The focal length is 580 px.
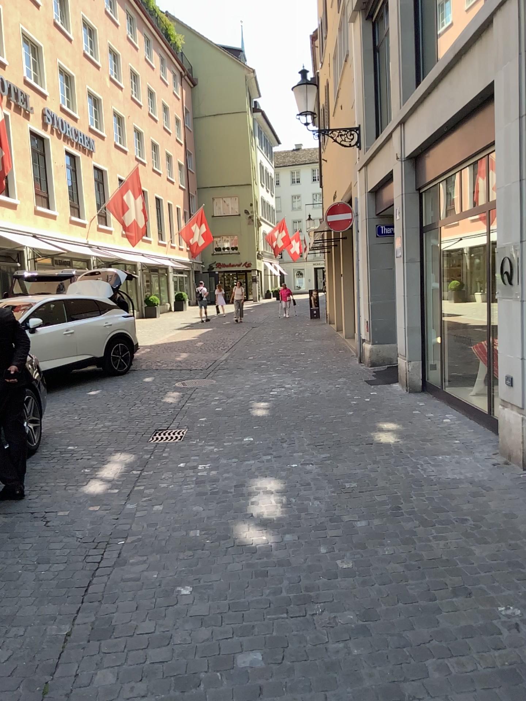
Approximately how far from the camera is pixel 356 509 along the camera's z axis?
4.02m

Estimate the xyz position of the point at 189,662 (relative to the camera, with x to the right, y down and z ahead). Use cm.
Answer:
(-32, 135, 251)

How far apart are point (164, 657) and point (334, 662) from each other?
74cm

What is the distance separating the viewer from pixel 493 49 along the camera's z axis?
179 inches

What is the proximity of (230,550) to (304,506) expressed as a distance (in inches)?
30.9

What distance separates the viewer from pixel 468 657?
2393 millimetres

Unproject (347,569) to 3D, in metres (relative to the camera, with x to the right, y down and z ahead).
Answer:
(0.46, 1.21, 3.19)

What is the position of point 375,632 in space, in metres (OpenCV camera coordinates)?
(0.50, 1.27, 2.61)

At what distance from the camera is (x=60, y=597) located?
3109 mm

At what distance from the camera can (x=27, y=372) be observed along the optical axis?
495cm

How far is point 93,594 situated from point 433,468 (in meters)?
2.80

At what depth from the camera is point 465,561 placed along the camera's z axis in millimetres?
3180

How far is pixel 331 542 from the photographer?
3545 mm

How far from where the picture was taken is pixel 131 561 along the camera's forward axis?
3475 mm

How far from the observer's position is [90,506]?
171 inches
